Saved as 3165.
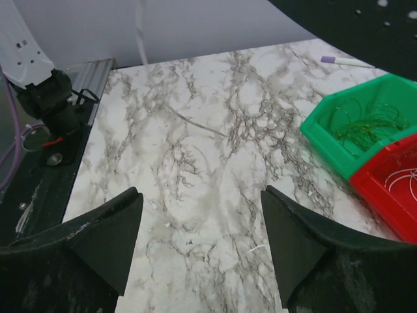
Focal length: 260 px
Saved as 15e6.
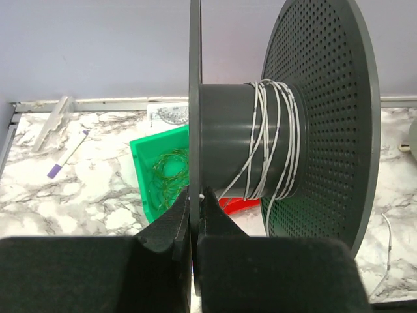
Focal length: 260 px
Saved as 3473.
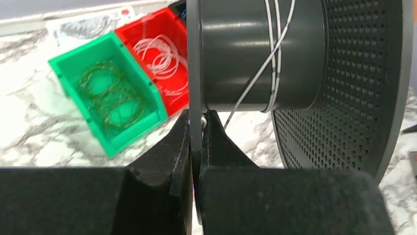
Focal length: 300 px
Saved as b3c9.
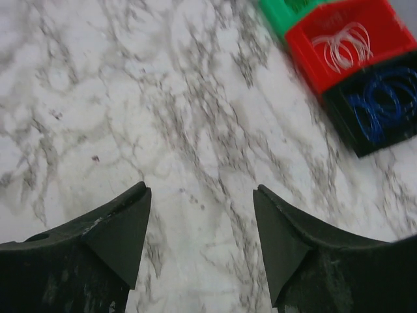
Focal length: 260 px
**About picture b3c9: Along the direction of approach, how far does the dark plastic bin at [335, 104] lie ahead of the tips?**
0.240 m ahead.

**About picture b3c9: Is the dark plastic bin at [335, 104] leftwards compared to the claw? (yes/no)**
No.

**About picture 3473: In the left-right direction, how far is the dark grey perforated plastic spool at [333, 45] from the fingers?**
It comes to 0.063 m to the right.

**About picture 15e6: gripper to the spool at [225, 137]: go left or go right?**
Confirmed: right.

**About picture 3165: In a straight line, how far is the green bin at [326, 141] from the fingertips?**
My estimate: 0.318 m.

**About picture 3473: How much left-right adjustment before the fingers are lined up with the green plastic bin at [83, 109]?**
Should be 0.195 m to the left.

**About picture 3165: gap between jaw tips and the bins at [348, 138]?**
It measures 0.390 m.

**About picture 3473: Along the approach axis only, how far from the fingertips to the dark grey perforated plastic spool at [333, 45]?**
Around 0.020 m forward.

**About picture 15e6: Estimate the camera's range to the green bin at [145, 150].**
Roughly 0.500 m from the viewpoint.

